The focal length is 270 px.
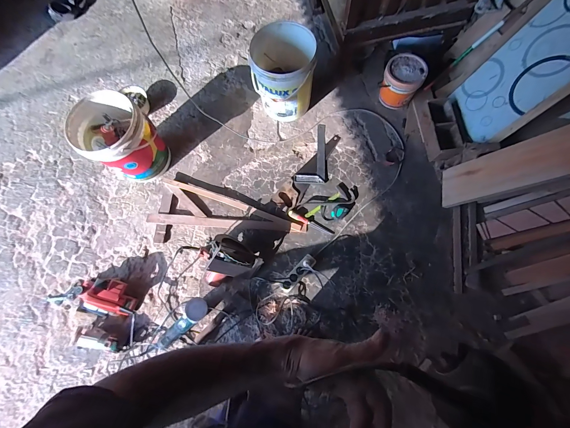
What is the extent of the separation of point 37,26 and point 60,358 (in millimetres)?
2245

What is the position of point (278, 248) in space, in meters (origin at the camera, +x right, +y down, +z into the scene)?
(-0.029, 0.165, 1.306)

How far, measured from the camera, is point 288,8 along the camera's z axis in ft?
5.745

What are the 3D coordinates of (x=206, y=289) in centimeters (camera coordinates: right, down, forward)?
(-36.6, 35.6, 126.9)

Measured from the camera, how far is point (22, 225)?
4.598 ft

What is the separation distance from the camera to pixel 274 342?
0.345 m

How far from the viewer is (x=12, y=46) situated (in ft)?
6.019

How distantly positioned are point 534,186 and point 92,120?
75.28 inches

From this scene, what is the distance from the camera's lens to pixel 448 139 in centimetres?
134.0

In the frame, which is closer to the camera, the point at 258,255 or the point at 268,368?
the point at 268,368

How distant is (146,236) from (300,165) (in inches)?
34.28

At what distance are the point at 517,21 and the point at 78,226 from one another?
2280 mm

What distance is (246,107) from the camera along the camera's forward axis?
154.4cm

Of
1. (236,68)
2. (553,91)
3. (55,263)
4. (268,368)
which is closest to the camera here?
(268,368)

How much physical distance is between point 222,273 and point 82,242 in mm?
798

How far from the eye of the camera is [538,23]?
3.648 feet

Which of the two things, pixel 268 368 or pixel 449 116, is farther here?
pixel 449 116

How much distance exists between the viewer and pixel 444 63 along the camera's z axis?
60.65 inches

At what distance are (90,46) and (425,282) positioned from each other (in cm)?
241.6

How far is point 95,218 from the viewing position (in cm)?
142.1

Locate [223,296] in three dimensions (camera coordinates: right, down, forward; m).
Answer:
(-0.286, 0.386, 1.263)

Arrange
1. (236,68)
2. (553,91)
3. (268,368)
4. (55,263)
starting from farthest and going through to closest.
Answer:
1. (236,68)
2. (55,263)
3. (553,91)
4. (268,368)
